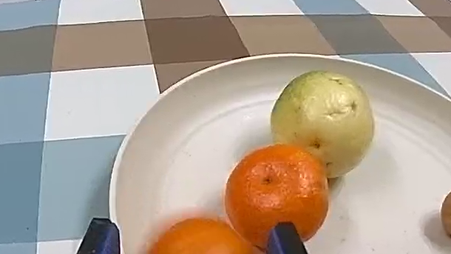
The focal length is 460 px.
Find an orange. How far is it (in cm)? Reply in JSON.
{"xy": [281, 182], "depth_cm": 15.1}
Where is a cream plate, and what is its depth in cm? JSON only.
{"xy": [380, 236], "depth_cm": 20.5}
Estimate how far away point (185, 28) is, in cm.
36.5
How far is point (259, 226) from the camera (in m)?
0.146
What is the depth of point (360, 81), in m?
0.276
